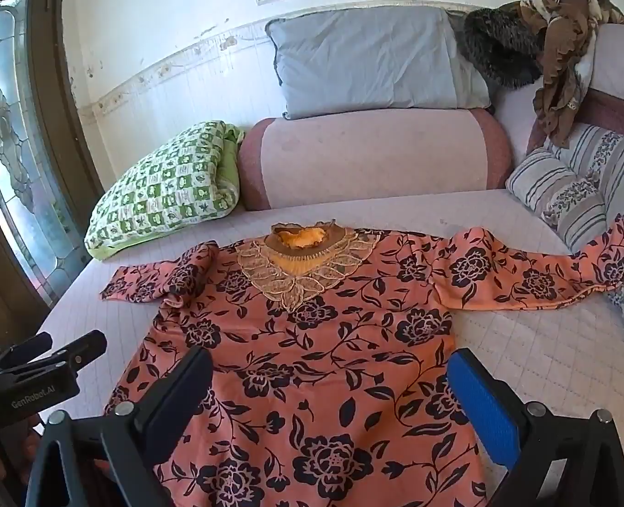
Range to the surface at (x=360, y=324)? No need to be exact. The camera is 33 cm from the surface at (x=360, y=324).
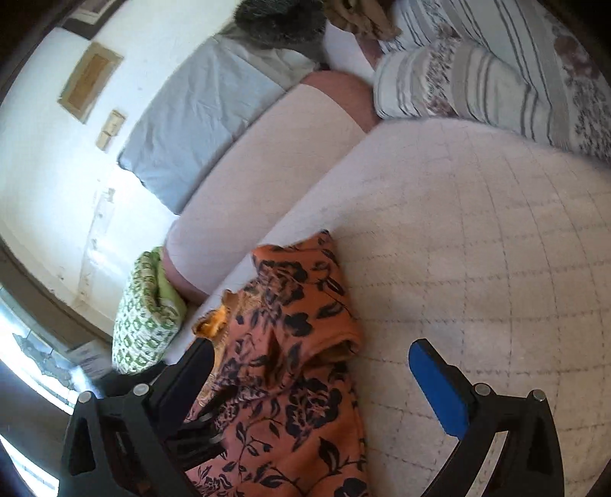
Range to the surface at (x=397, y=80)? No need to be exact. The camera is 35 cm from the surface at (x=397, y=80).
